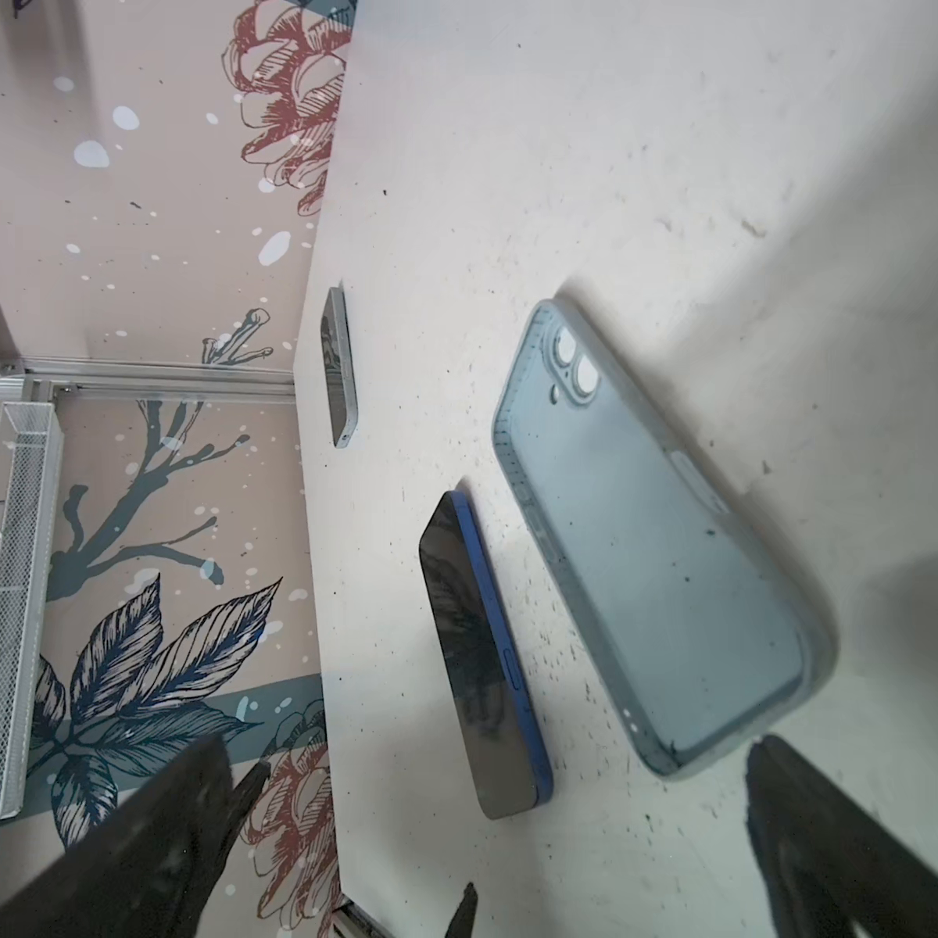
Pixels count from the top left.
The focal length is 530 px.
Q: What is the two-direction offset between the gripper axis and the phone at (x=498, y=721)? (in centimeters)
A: You'd move 0.7 cm right and 12.9 cm down.
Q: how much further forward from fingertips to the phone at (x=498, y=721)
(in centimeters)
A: Around 11.1 cm forward.
